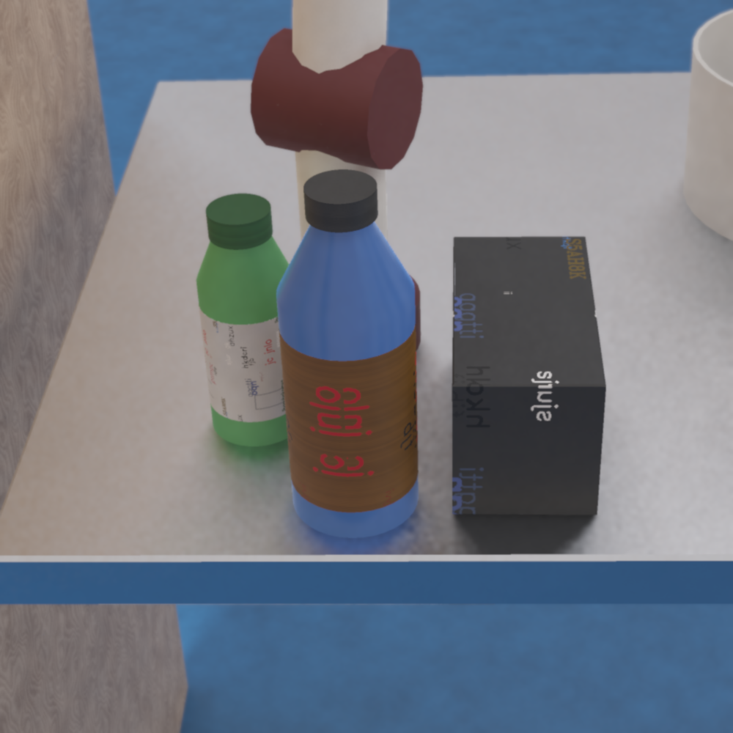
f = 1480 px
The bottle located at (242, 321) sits 68.5 cm from the camera.
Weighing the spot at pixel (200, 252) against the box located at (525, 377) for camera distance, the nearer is the box located at (525, 377).
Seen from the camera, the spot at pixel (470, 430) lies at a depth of 65.1 cm.
